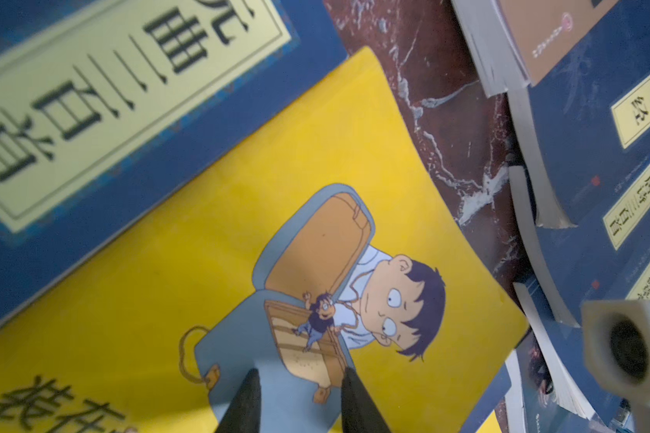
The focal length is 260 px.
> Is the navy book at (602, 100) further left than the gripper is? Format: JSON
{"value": false}
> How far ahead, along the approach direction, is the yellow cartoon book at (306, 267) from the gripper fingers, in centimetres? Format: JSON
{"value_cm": 2.1}
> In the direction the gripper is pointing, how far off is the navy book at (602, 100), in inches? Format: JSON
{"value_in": 5.1}
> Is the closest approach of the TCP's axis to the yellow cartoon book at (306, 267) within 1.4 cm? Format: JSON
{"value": false}
